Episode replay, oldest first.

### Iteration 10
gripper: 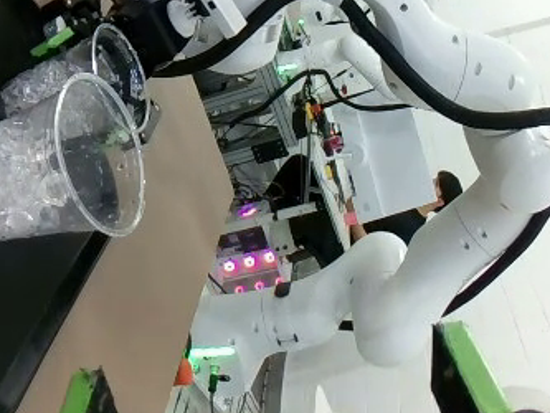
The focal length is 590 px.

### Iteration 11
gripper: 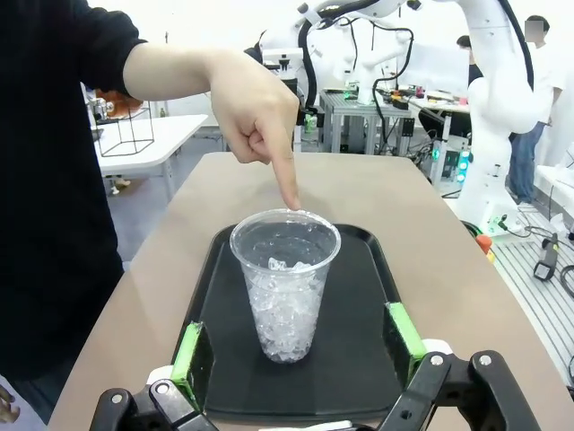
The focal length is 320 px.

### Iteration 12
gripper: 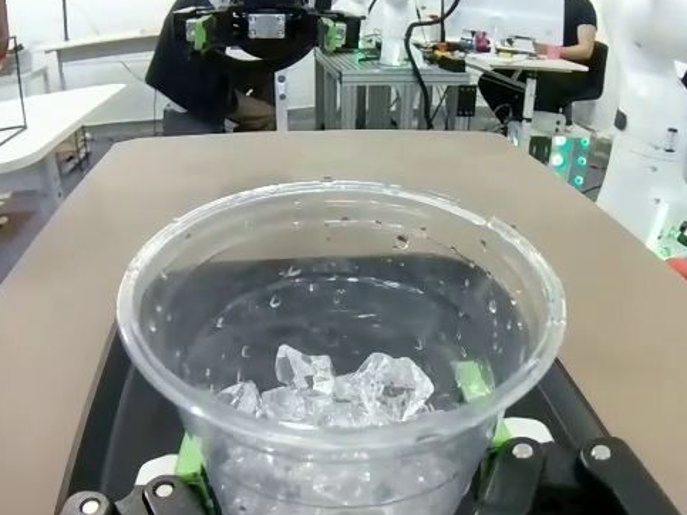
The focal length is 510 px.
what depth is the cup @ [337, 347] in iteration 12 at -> Approx. 15 cm.
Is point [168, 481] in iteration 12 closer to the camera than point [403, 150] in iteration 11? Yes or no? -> Yes.
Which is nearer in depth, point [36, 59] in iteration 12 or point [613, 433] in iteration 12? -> Point [613, 433] in iteration 12.
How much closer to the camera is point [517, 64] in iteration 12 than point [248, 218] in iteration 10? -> 71 cm.
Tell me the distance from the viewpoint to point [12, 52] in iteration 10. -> Approx. 48 cm.
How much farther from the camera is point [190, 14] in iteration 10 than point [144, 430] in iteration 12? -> 30 cm.
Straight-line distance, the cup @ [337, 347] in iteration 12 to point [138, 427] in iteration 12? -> Approx. 16 cm.
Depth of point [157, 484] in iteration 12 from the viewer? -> Approx. 10 cm.
